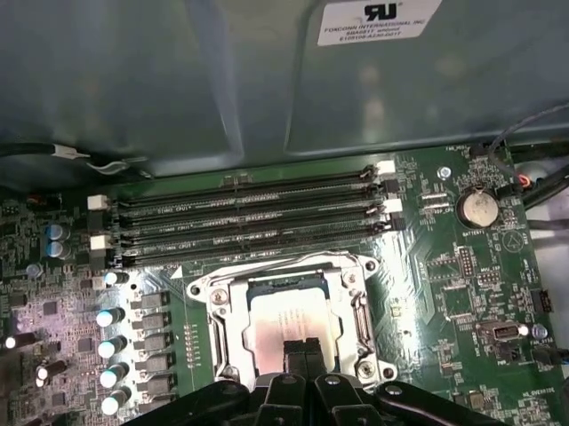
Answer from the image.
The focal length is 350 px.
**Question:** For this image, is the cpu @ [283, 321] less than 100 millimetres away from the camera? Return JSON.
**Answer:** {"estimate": false}

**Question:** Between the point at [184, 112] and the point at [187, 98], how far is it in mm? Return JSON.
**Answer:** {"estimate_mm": 11}

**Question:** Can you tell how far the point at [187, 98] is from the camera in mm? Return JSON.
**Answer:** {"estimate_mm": 122}

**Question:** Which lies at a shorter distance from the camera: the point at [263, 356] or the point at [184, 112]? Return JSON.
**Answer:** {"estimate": "point at [184, 112]"}

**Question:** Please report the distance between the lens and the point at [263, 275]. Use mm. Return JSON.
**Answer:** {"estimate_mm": 185}

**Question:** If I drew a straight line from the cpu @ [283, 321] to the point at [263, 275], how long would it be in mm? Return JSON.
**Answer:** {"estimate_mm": 25}

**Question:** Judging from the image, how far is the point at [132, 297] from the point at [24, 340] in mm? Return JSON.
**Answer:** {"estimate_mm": 54}

